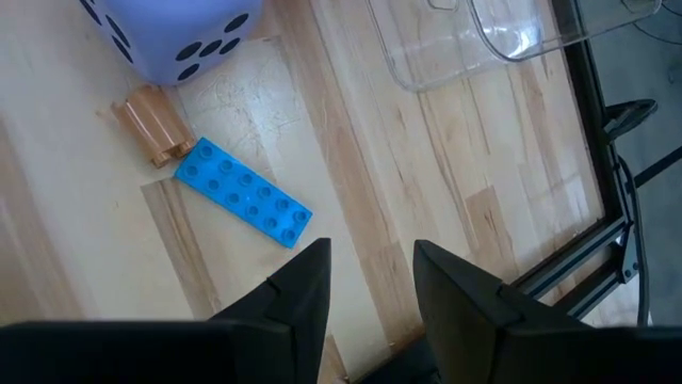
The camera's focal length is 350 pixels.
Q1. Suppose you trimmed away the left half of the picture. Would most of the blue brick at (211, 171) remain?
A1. no

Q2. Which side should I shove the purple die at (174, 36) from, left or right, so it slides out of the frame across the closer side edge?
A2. right

